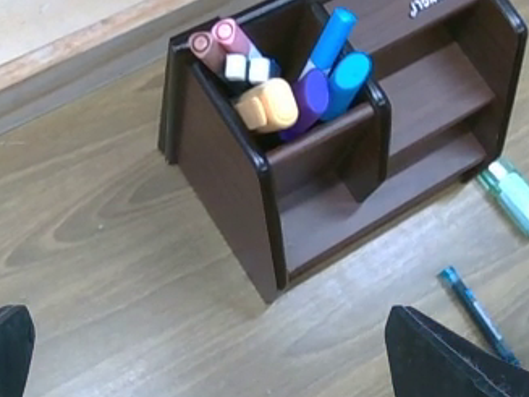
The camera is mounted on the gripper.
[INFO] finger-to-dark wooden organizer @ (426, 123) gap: 28 cm
